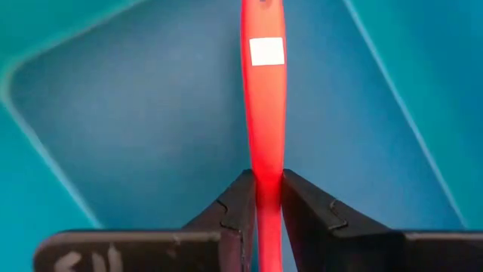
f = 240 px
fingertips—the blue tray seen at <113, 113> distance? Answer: 0.077m
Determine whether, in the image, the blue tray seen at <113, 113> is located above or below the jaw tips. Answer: Above
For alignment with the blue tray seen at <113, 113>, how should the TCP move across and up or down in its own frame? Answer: Left by 0.071m, then up by 0.026m
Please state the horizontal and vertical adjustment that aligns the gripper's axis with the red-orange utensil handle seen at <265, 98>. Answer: Left by 0.003m, then up by 0.038m
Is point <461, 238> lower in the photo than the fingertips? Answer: Yes
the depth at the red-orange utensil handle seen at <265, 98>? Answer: 0.088m
